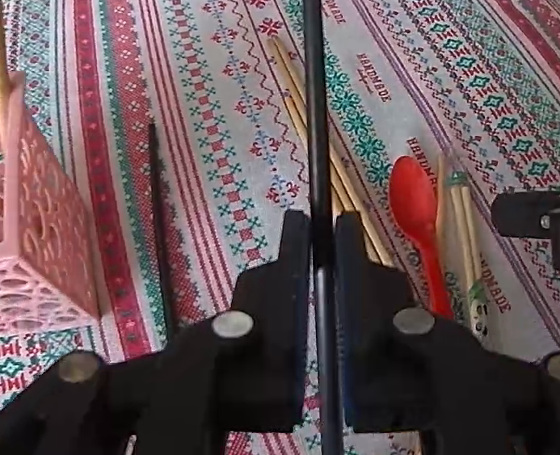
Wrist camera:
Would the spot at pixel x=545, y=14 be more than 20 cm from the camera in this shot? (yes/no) yes
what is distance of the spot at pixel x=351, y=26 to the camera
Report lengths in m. 0.308 m
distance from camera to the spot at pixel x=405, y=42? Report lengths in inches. 12.0 in
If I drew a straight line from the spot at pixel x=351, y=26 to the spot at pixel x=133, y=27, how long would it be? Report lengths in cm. 14.7 cm
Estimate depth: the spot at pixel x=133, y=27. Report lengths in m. 0.301 m
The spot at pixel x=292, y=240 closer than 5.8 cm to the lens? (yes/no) no
